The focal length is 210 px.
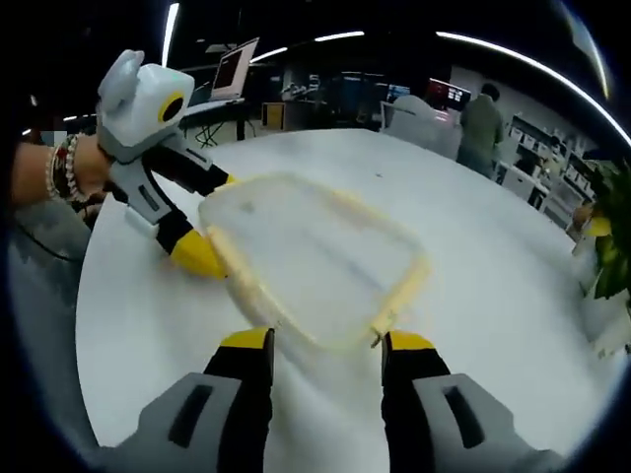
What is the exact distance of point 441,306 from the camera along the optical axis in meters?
0.181

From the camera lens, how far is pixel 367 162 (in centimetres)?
51.8

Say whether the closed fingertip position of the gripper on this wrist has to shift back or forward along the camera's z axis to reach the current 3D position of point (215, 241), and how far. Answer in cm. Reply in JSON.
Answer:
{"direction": "forward", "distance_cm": 2.5}

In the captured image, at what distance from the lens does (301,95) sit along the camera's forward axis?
4.693 meters

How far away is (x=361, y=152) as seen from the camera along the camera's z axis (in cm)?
59.8

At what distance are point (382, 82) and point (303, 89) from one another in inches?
85.75

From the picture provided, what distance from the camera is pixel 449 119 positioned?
2.543 meters

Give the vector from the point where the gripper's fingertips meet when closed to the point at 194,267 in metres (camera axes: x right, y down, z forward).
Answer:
(-0.112, -0.034, 0.014)

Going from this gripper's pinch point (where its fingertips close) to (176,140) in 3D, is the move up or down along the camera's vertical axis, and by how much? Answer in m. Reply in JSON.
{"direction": "up", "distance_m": 0.157}

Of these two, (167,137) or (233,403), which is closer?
(233,403)

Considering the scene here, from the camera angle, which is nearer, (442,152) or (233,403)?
(233,403)

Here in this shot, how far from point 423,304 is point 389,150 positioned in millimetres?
651

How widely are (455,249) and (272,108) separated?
5.875m

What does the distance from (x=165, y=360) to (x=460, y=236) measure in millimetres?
407

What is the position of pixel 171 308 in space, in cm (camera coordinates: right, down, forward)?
(-14.4, 6.6, 15.2)

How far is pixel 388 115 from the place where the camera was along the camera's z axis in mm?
1967

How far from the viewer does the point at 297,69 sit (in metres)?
4.334

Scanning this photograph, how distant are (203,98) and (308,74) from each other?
2.806 meters

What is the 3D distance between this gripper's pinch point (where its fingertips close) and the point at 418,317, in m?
0.092

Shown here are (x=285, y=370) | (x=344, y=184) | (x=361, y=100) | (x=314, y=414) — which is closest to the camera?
(x=314, y=414)

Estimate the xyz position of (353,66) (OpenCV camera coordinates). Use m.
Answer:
(0.751, -4.211, 3.715)

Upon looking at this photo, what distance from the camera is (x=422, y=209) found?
33.9 cm

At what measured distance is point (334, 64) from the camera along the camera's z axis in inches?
153.09

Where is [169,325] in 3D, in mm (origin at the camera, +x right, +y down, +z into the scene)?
(-138, 77, 138)

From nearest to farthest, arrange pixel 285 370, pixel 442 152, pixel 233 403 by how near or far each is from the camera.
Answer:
pixel 233 403 → pixel 285 370 → pixel 442 152

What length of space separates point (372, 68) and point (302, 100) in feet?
6.940

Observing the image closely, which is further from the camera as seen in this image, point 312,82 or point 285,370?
point 312,82
